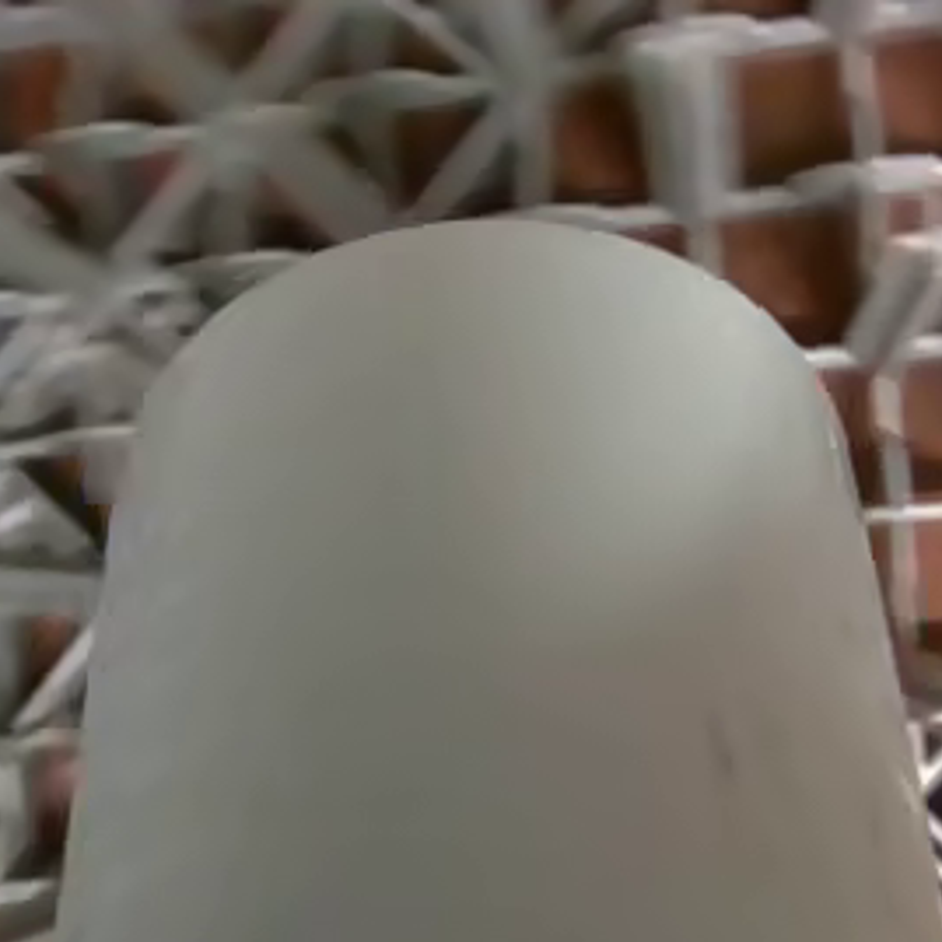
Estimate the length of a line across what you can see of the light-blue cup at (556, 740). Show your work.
True size: about 6.0 cm
Edges: (82, 740), (905, 740)
Size in pixels = 905 - 82 = 823 px
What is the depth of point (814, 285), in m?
0.255
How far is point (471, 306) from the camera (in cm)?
8.2
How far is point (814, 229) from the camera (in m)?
0.254
